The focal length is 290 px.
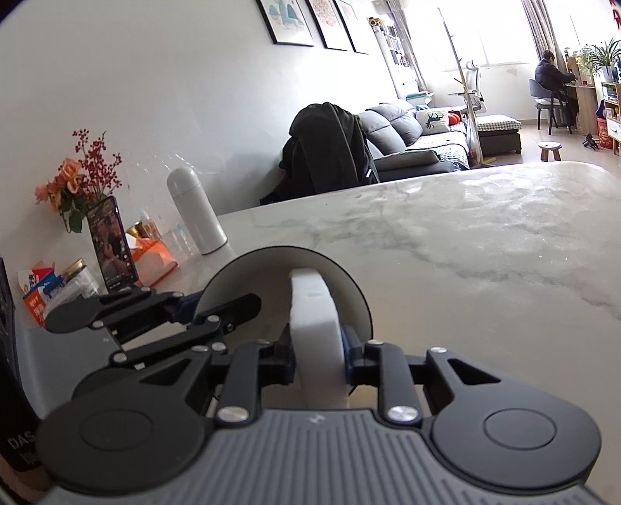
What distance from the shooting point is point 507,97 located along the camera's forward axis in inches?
127.50

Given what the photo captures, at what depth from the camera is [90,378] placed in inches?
3.99

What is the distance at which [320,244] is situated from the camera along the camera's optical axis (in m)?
0.423

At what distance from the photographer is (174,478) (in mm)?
34

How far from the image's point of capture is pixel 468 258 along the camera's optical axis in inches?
10.71

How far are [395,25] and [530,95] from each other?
7.689 feet

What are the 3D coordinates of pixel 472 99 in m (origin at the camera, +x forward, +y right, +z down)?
(2.789, 1.877, -1.966)

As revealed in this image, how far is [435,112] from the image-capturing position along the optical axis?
9.243 ft

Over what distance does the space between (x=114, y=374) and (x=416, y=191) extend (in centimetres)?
48.3

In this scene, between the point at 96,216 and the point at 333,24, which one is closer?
the point at 96,216

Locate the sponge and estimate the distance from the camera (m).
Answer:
[315,311], 0.105 m

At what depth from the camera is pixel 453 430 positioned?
0.048 meters

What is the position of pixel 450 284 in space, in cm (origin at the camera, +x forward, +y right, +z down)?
(25.1, 12.2, 2.4)

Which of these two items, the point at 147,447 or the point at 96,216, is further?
the point at 96,216

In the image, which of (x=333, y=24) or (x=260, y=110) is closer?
(x=260, y=110)

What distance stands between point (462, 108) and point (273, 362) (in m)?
3.797

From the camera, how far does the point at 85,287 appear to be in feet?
1.929

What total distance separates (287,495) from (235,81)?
5.024ft
